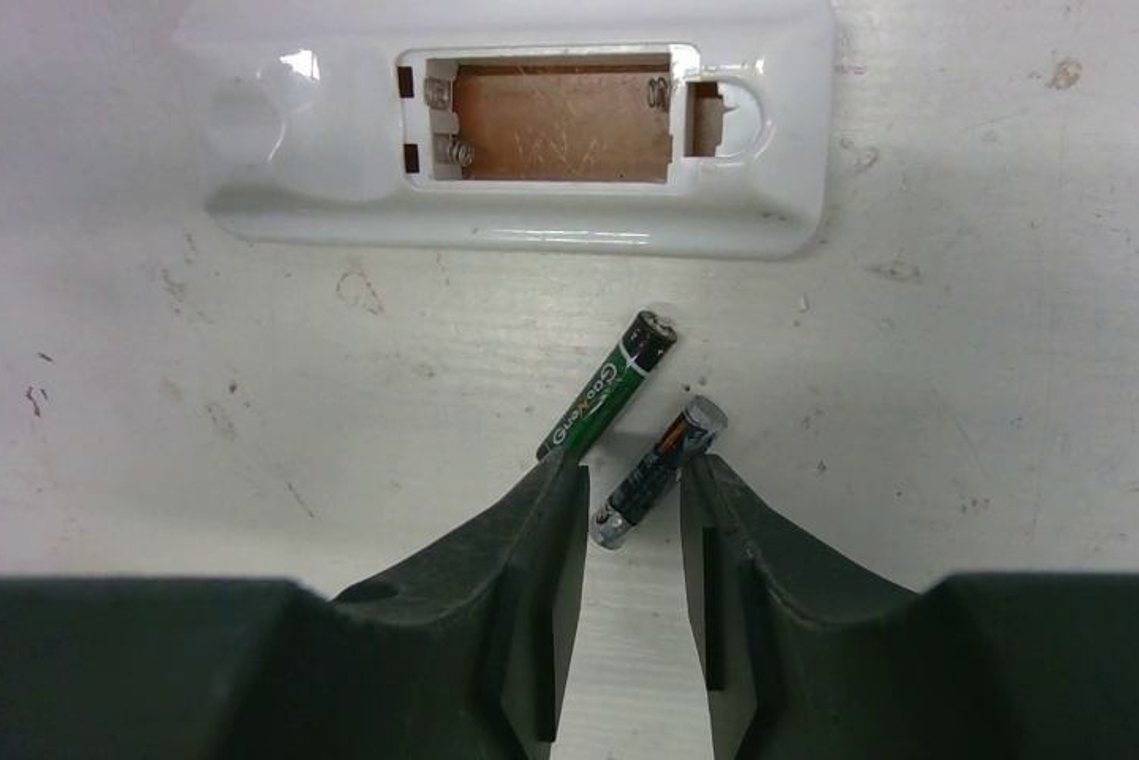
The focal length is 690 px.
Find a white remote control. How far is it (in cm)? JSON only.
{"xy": [298, 174], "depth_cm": 13.5}
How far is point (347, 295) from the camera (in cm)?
16.5
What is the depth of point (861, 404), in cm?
14.8
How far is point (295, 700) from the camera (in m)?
0.034
